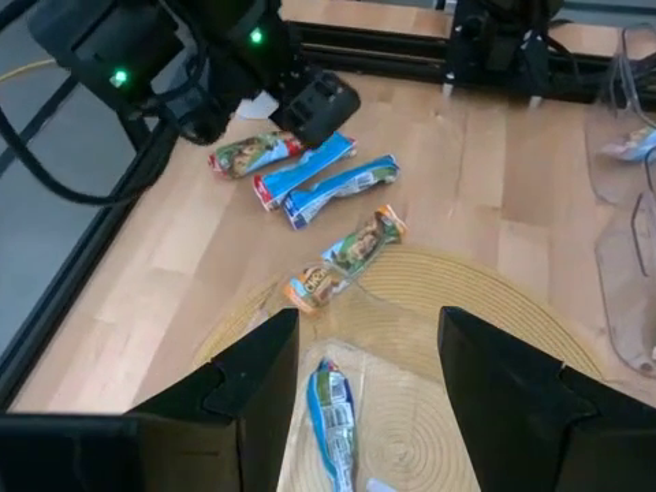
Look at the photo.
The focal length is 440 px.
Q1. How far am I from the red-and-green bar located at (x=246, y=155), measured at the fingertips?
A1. 41.4 centimeters

